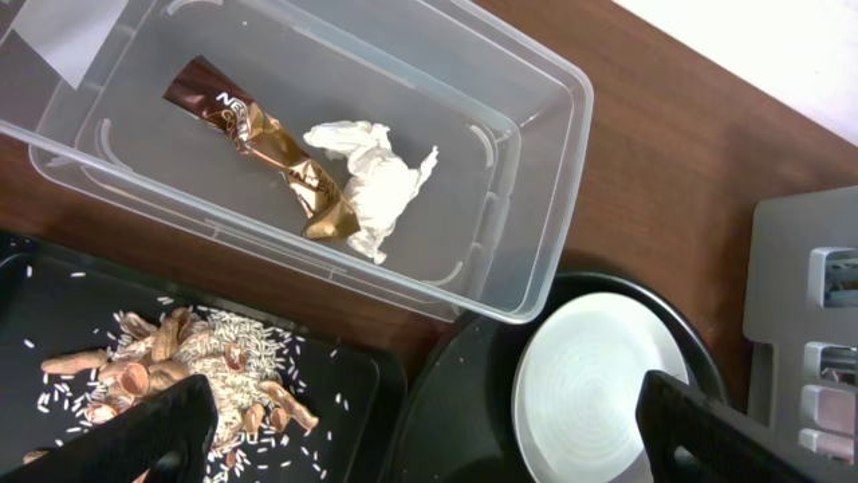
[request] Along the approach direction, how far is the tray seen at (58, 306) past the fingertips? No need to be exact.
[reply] about 15 cm
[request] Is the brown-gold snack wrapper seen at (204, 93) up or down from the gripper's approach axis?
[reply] up
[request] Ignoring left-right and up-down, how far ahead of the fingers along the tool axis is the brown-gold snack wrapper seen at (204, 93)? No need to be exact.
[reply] about 22 cm
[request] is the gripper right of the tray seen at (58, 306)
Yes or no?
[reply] yes
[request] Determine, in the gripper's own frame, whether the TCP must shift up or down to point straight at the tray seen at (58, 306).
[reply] down
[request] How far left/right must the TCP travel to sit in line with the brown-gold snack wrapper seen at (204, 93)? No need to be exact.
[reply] left by 14 cm
